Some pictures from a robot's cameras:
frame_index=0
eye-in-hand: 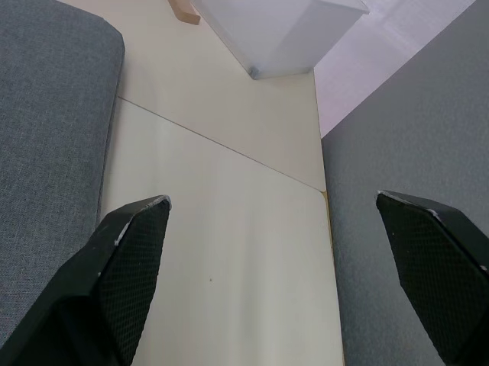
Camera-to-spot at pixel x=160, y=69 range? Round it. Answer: 0.34 m.
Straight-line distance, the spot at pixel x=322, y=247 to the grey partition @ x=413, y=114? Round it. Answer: 0.20 m.
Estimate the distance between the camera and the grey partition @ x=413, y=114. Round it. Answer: 0.37 m.
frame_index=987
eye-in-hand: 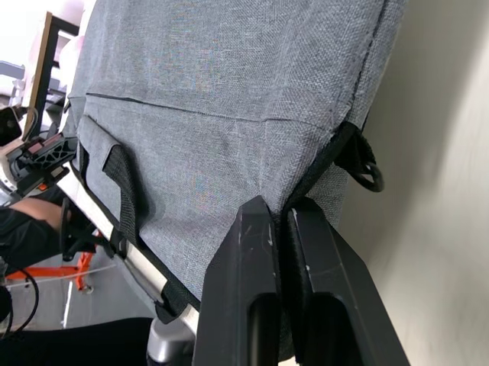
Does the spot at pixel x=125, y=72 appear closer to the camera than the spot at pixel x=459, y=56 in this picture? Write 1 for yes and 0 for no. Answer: 0
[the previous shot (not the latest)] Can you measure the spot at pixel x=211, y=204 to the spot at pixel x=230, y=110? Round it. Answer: 0.14 m.
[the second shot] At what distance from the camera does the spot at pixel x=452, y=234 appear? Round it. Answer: 0.10 m.
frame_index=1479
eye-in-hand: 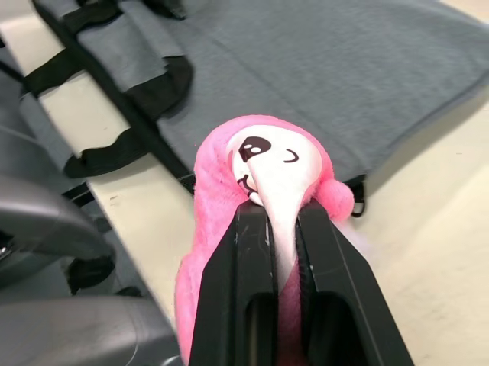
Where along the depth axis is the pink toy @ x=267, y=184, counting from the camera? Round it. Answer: 0.08 m.
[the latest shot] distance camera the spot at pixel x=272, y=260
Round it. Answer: 0.06 m.
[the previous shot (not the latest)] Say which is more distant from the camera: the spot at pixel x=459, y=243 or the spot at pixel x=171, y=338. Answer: The spot at pixel x=171, y=338.
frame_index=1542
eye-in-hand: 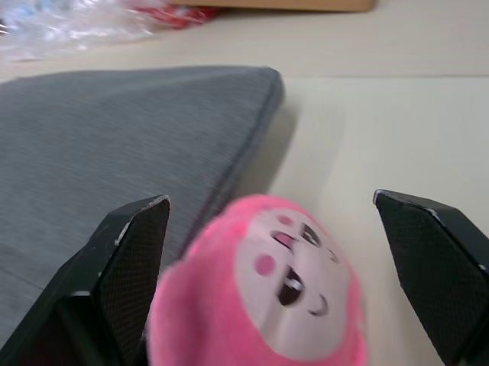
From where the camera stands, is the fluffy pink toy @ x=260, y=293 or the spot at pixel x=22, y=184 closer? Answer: The fluffy pink toy @ x=260, y=293.
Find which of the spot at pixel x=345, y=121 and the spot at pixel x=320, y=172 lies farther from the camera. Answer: The spot at pixel x=345, y=121.
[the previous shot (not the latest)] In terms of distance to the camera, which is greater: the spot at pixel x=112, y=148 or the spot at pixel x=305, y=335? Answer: The spot at pixel x=112, y=148.
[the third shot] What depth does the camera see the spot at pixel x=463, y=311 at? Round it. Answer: 0.15 m.
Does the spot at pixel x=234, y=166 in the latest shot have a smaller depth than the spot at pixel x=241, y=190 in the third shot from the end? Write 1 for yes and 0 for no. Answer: 0
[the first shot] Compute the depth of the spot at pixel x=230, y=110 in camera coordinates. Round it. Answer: 0.37 m.
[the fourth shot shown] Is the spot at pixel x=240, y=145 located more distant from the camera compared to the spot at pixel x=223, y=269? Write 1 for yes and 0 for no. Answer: 1
